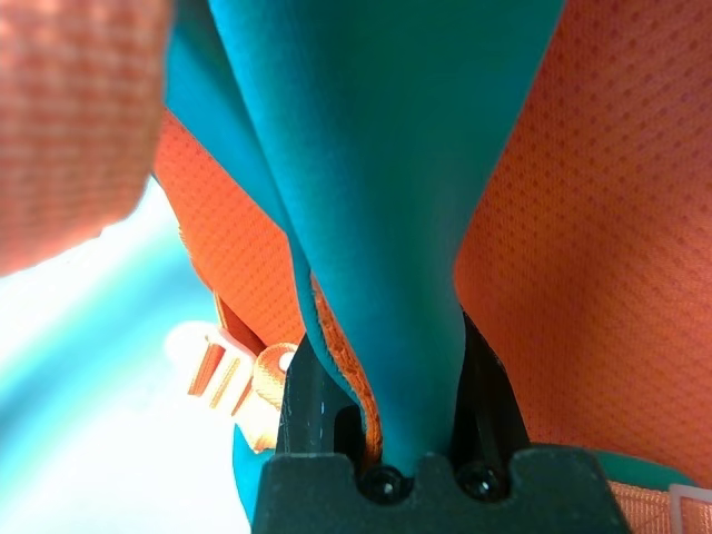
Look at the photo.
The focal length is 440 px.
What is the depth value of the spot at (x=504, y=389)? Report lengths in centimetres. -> 8.2 cm
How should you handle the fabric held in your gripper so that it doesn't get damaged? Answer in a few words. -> Grip firmly, don't yank it.
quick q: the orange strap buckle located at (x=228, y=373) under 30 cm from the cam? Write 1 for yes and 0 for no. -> 1
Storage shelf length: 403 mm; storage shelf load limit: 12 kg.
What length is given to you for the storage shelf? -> The storage shelf is given as 403 mm long.
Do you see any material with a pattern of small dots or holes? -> Yes, the orange material has a pattern of small dots or holes.
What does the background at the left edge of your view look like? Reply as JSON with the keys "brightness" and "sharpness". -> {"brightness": "very bright", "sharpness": "blurry"}
